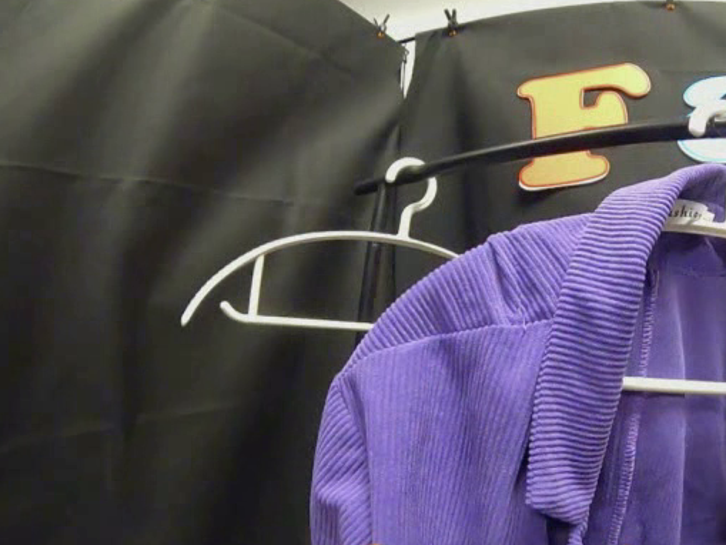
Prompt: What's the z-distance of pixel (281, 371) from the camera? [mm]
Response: 804

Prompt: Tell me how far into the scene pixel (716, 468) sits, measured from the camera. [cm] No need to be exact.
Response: 19

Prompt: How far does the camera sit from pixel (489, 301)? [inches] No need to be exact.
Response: 8

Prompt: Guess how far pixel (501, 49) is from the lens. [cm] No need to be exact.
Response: 90

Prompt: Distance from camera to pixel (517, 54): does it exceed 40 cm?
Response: yes

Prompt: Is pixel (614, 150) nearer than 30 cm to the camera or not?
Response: no

